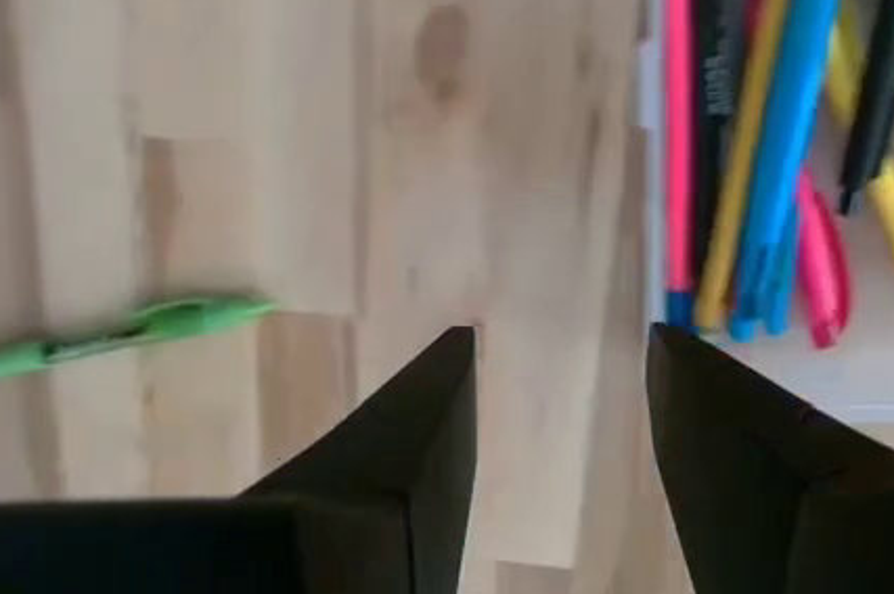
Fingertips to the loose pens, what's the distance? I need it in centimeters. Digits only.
22.5

